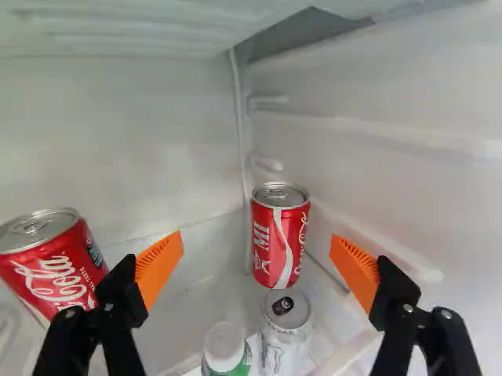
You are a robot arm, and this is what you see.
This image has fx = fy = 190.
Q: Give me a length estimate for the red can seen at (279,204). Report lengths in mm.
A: 111 millimetres
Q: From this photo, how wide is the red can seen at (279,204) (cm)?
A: 4.9 centimetres
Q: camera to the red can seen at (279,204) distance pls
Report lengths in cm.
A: 16.4 centimetres
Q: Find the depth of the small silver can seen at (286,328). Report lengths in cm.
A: 18.4 centimetres
